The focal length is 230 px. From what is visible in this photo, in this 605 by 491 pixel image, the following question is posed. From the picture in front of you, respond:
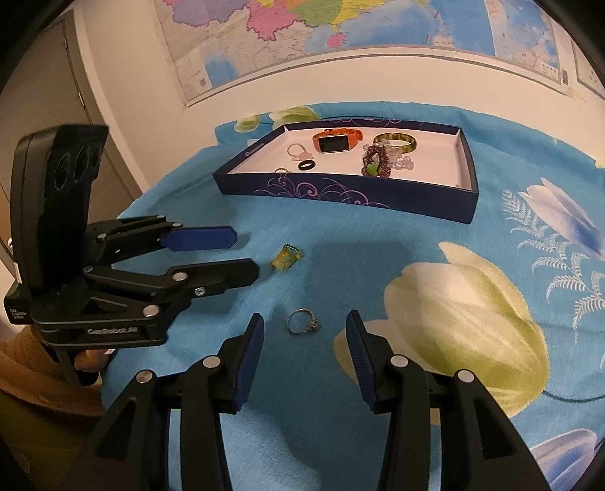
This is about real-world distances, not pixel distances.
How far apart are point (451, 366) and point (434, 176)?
195 mm

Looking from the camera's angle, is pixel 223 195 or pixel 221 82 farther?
pixel 221 82

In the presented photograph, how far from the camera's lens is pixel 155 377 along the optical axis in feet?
0.205

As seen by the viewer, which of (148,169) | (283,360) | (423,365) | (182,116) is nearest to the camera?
(423,365)

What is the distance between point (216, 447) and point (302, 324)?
0.101 m

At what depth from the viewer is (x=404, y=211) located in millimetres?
184

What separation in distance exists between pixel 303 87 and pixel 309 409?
51.0cm

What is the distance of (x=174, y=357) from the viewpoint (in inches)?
5.52

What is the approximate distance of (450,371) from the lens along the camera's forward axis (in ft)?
0.309

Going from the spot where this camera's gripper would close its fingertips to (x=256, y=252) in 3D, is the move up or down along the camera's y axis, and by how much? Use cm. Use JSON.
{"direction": "up", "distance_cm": 4.4}

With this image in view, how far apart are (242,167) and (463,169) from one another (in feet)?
0.952

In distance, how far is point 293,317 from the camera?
144mm

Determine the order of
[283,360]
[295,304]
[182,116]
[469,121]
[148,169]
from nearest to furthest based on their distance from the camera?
1. [283,360]
2. [295,304]
3. [469,121]
4. [182,116]
5. [148,169]

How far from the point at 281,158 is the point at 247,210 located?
125 millimetres

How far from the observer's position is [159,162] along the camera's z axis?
0.861 metres

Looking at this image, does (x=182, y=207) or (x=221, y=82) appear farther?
(x=221, y=82)

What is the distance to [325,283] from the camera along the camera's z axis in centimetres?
15.6

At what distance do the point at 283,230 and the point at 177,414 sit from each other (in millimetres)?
172

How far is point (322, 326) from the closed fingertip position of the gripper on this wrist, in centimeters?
1.2

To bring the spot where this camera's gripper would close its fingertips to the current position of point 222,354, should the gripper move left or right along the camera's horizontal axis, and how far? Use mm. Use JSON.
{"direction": "left", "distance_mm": 34}

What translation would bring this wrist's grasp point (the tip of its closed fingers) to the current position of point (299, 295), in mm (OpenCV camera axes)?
(-4, -14, 26)

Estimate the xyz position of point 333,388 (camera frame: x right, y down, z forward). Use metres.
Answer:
(0.016, 0.067, 0.108)

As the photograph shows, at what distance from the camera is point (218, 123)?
21.58 inches

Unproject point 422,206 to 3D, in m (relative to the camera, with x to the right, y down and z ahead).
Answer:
(0.098, -0.046, 0.170)

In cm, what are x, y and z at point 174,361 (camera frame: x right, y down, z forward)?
(-9.4, 7.3, 13.8)

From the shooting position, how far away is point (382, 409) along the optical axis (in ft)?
0.208

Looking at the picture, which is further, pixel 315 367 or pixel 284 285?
pixel 284 285
